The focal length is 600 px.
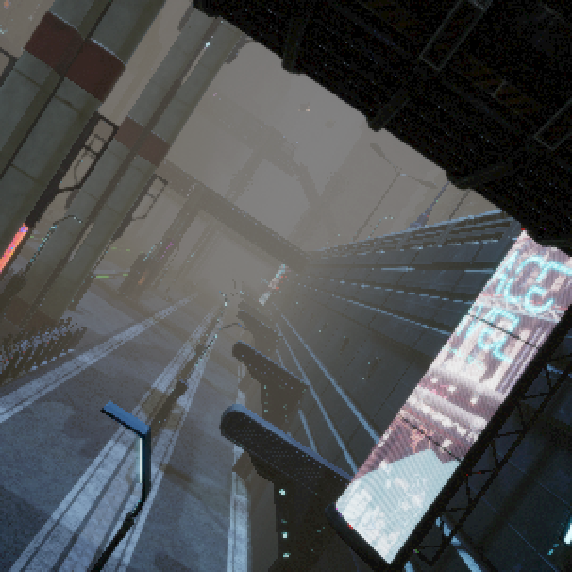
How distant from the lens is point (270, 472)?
44.9ft

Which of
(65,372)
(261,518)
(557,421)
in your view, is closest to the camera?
(557,421)

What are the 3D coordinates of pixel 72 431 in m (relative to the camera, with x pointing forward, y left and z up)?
(19.40, 7.09, -4.83)

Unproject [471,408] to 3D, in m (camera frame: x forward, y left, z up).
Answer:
(12.18, -3.65, -2.47)

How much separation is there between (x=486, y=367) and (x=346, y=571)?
4.98 metres

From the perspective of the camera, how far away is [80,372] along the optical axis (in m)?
25.3

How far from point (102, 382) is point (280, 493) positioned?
1461cm

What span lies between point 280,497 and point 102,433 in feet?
31.3

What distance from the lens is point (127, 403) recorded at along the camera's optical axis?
83.4 feet

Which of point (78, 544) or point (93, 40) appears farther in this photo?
point (93, 40)

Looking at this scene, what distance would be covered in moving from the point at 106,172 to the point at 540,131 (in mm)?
22250

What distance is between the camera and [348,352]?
24146 mm

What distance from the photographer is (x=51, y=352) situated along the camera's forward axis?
2387 centimetres

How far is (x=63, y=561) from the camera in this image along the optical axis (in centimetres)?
1292

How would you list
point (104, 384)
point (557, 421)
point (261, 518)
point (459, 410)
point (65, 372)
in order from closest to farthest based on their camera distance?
point (557, 421), point (459, 410), point (261, 518), point (65, 372), point (104, 384)

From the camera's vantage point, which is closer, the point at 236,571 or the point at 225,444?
the point at 236,571

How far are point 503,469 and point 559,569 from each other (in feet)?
8.00

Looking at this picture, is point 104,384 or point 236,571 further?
point 104,384

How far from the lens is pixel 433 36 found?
5.73m

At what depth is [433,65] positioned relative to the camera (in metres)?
5.89

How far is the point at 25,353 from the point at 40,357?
2465 mm

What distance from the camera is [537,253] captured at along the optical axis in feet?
40.1

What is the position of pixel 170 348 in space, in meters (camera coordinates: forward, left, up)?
(41.97, 8.21, -4.45)
